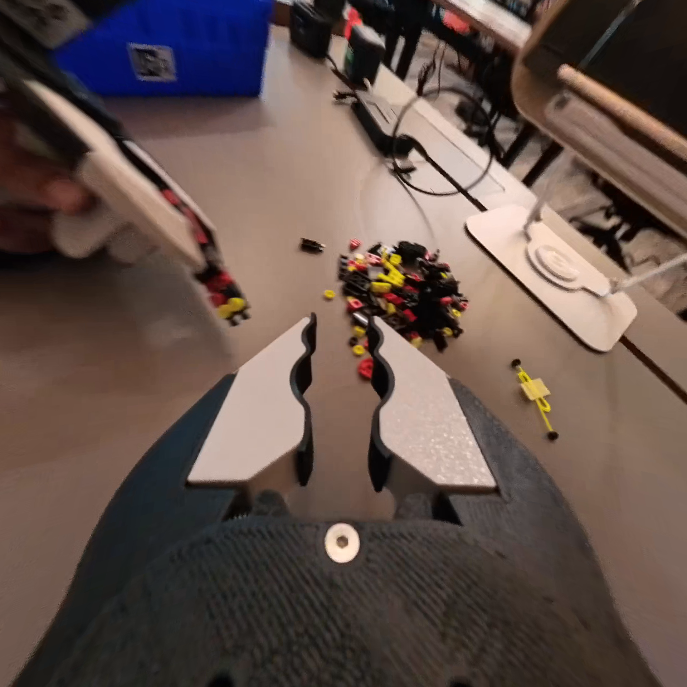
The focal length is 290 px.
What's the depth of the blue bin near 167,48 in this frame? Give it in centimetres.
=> Depth: 29.8 centimetres.
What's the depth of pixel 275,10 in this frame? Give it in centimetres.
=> Depth: 55.6 centimetres.
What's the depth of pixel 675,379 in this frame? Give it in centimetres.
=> Depth: 33.7 centimetres.
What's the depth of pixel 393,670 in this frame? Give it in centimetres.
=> Depth: 3.8 centimetres.
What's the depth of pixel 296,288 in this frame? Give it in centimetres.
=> Depth: 24.5 centimetres.
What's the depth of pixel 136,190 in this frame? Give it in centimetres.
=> Depth: 13.9 centimetres.
